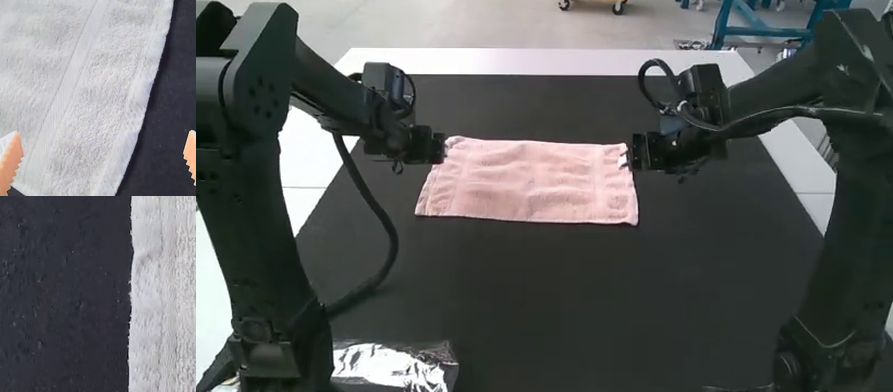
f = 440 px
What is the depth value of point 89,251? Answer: 192 millimetres.
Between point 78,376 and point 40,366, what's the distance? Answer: 17 millimetres.
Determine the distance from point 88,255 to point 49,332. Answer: 38 millimetres.
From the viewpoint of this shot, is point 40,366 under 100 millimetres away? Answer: No.
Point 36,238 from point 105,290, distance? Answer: 40 millimetres.
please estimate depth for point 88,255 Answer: 192 millimetres.
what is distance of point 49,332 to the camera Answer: 185 millimetres.
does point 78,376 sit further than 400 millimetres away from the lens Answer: No.
